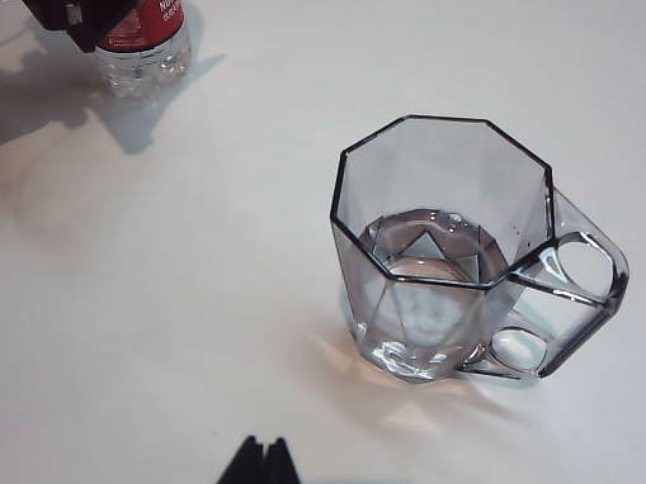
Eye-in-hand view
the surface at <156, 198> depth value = 13.3in
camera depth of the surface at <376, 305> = 8.6in
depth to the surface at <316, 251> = 12.4in
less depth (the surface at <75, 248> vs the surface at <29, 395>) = the surface at <29, 395>
